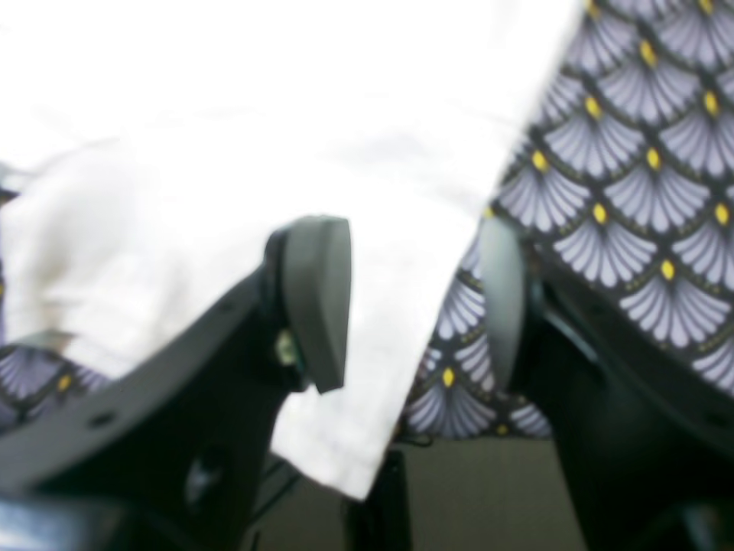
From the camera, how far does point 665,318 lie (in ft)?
0.47

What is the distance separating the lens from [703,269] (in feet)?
0.47

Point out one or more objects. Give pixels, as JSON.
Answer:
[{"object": "sleeve cloth", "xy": [177, 214]}]

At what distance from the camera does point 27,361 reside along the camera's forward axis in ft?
0.71

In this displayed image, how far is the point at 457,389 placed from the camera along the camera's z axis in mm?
165

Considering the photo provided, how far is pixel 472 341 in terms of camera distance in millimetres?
165

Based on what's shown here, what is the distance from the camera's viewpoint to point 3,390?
21.8cm
